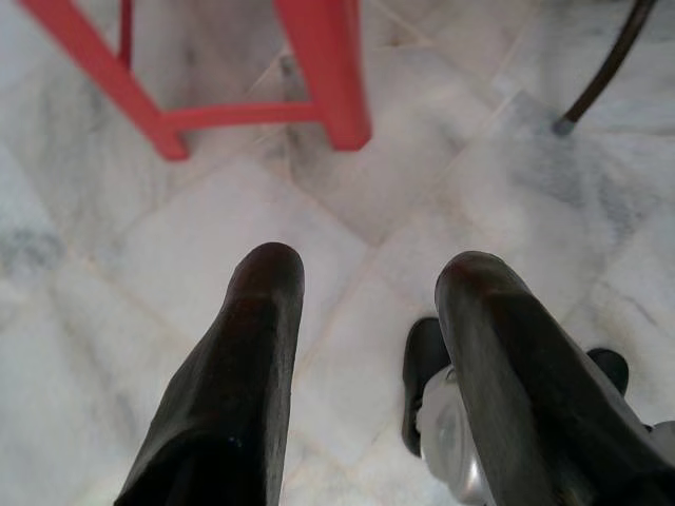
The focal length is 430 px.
1. Depth reading at pixel [387, 125]?
1: 313.1 cm
2: 67.0 cm
3: 144.9 cm
4: 31.0 cm
2
2. So how far away from us is pixel [168, 174] in this picture?
1: 437.4 cm
2: 68.7 cm
3: 127.4 cm
4: 236.0 cm
2
3. How long would a straight line from pixel [592, 162] to pixel [179, 189] be?
1: 64.6 cm
2: 674.3 cm
3: 308.5 cm
4: 141.1 cm
1
4. Could you estimate how far pixel [583, 147] is from the camera?
1: 65.0 cm
2: 112.3 cm
1
5. Tell me if pixel [483, 148] is beyond 100 cm from the camera.
1: No
2: Yes
1
6. Does pixel [179, 189] lie beyond 30 cm of the camera?
1: Yes
2: No
1
7. Between pixel [168, 174] and pixel [483, 148], how far is it?
1: 50.2 cm
2: 79.3 cm
1
